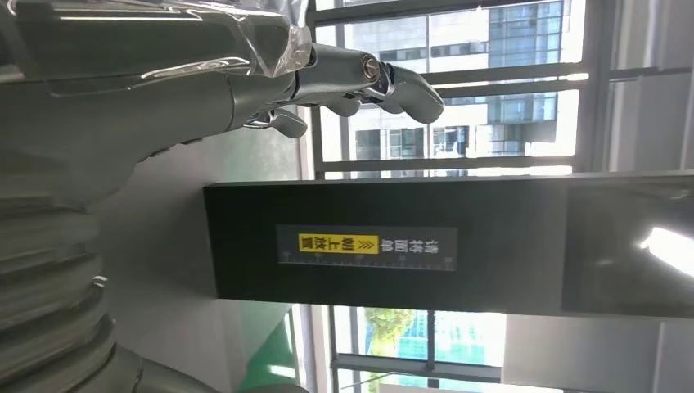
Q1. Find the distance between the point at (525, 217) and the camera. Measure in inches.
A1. about 11.7 in

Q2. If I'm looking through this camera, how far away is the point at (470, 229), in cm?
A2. about 30.4 cm

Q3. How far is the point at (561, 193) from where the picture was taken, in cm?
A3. about 29.2 cm

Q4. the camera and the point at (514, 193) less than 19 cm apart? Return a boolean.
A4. false

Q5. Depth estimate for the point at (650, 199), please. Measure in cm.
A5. about 29.6 cm

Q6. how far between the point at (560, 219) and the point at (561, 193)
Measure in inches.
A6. about 0.9 in

